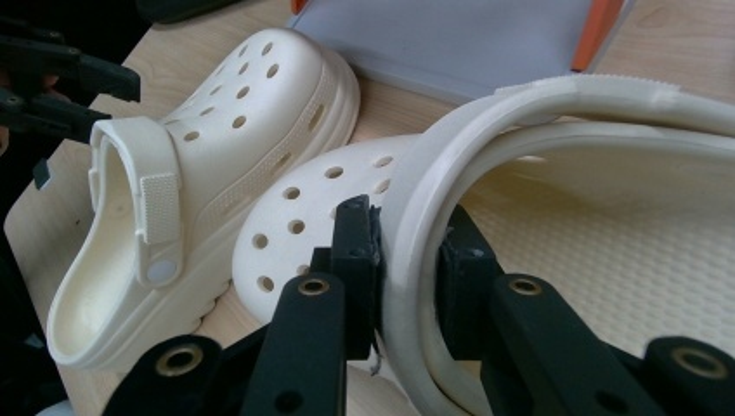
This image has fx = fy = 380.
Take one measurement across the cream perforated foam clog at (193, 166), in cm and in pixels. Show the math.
Physical size ≈ 24.4 cm
Endpoints: (49, 346), (299, 35)
Size in pixels = √((299 − 49)² + (346 − 35)²) = 399 px
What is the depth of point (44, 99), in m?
0.227
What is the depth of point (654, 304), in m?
0.129
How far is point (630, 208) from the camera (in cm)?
14.0
